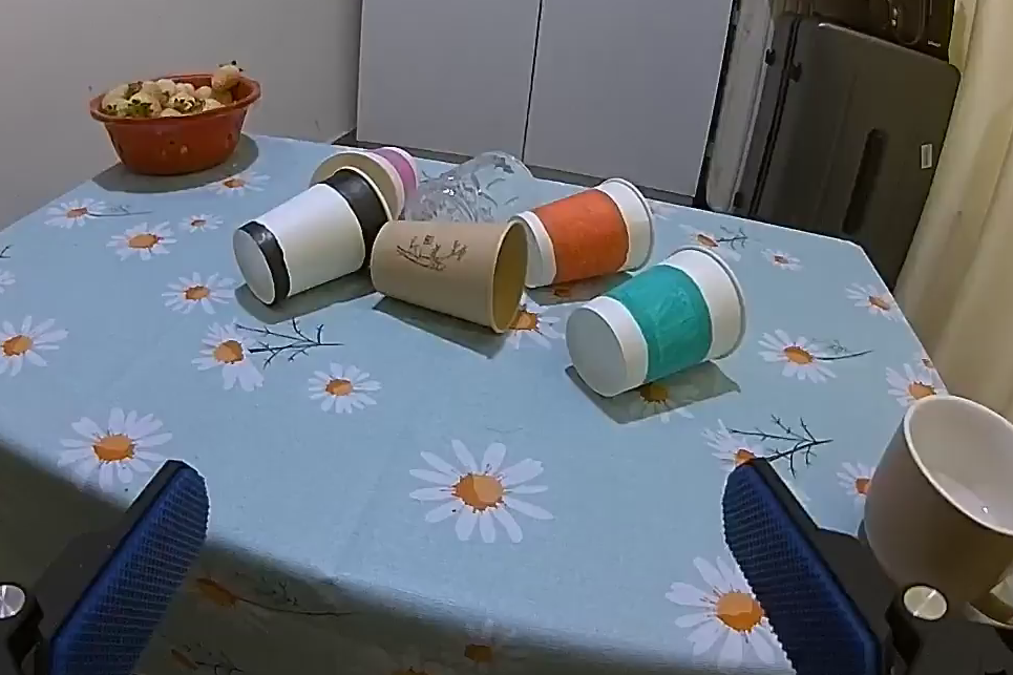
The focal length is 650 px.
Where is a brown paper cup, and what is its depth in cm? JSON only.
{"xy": [454, 269], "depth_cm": 38.6}
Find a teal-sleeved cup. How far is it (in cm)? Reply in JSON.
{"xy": [680, 316], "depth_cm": 34.6}
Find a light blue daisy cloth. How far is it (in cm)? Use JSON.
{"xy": [465, 572], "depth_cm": 25.4}
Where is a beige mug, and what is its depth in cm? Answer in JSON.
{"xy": [949, 534], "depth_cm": 20.2}
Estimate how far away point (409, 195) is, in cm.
48.1
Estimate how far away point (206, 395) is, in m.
0.334
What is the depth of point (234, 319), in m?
0.399
